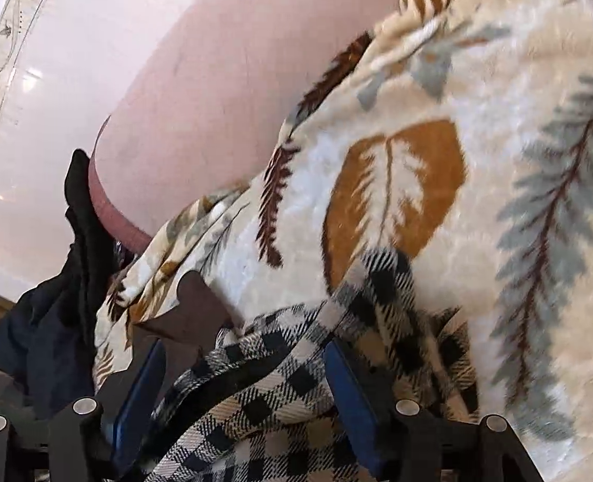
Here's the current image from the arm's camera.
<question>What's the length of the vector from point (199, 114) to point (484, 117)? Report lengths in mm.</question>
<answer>333</answer>
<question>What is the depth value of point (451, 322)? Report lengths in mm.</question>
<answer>159</answer>
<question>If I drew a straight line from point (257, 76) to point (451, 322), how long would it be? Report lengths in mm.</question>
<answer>334</answer>
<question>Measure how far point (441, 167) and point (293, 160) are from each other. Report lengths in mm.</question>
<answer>188</answer>
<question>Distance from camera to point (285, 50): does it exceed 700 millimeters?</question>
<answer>no</answer>
